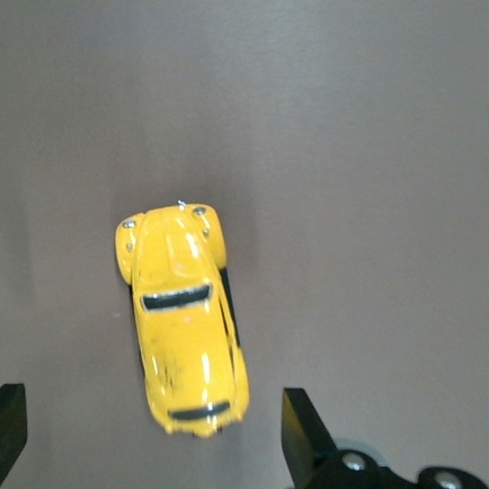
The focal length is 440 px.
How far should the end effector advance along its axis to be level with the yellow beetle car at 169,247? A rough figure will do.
2 cm
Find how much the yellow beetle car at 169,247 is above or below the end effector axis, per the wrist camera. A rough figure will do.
5 cm up
